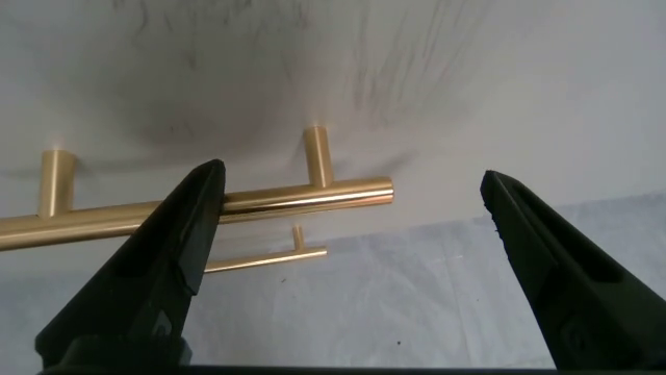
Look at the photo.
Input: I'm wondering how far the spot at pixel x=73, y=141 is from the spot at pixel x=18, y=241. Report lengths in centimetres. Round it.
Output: 5 cm
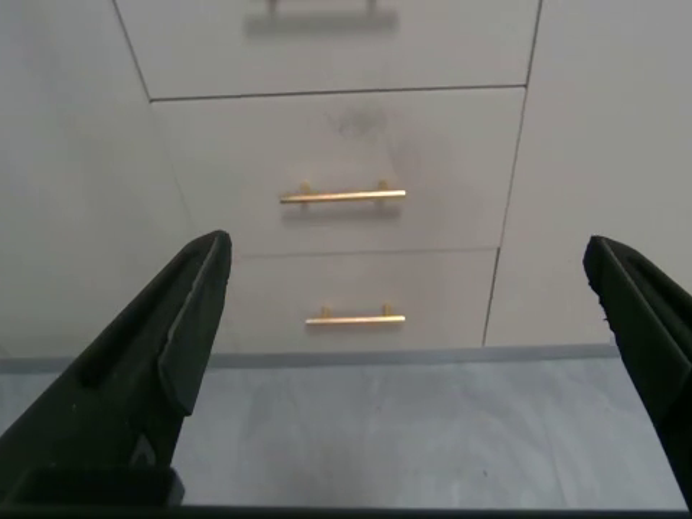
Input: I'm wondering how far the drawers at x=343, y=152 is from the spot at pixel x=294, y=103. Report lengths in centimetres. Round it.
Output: 8 cm
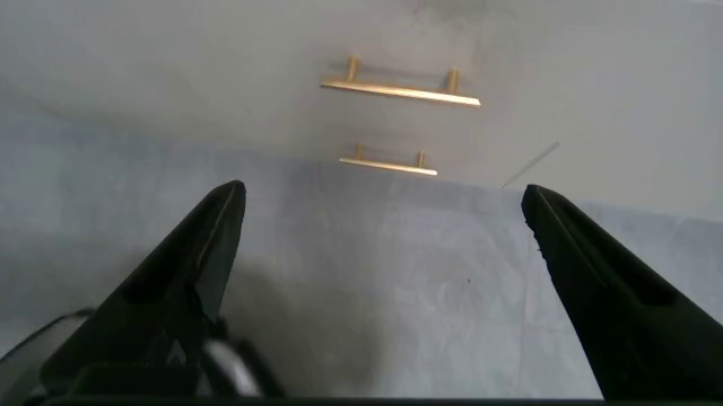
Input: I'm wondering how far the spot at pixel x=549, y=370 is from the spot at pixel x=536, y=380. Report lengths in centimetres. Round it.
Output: 3 cm
